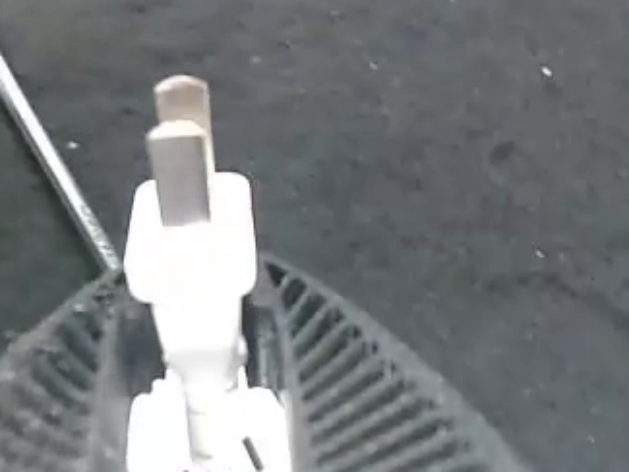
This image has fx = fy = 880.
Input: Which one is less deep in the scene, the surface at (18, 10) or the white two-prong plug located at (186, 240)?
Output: the white two-prong plug located at (186, 240)
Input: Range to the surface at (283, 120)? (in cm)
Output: roughly 19.1 centimeters
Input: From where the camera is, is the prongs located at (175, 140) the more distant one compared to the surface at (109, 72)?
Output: no
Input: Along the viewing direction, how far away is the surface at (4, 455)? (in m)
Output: roughly 0.089 meters
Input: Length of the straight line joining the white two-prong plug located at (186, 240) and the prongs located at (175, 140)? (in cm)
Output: roughly 1.3 centimeters
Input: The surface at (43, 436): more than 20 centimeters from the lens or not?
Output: no
